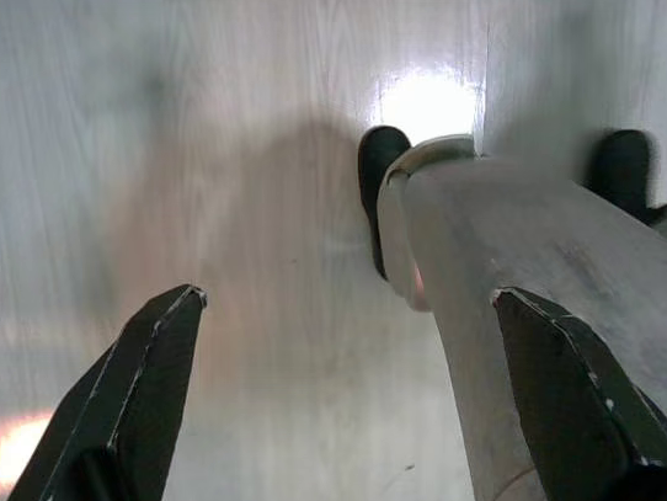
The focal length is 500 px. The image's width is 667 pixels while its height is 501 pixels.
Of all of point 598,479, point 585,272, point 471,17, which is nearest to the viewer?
point 598,479

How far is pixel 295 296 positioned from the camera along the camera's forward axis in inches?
25.21

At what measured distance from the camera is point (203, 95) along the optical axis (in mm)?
566

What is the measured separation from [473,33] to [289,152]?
246mm

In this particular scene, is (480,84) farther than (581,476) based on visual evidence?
Yes

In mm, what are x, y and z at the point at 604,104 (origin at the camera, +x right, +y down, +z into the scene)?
(314, -170, 582)

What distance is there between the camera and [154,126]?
575 millimetres

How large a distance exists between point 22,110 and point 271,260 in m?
0.339

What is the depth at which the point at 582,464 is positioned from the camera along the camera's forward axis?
3.05 inches

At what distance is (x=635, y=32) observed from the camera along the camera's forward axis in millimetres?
562

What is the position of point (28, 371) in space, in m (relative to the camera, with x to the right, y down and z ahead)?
(-0.409, 0.162, 0.663)

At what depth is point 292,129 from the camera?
0.581 metres

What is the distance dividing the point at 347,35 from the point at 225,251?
293 millimetres

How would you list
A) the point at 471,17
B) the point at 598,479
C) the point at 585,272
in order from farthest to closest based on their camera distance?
the point at 471,17
the point at 585,272
the point at 598,479

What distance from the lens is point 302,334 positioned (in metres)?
0.655

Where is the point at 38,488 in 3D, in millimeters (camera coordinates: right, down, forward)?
(-36, 29, 61)

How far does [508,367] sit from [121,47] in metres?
0.577

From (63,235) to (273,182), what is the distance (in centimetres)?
27.0

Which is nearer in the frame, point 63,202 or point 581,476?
point 581,476

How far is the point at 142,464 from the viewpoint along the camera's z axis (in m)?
0.076

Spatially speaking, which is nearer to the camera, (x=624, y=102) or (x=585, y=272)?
(x=585, y=272)

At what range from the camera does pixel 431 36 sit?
1.830 ft

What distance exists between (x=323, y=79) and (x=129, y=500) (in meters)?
0.545
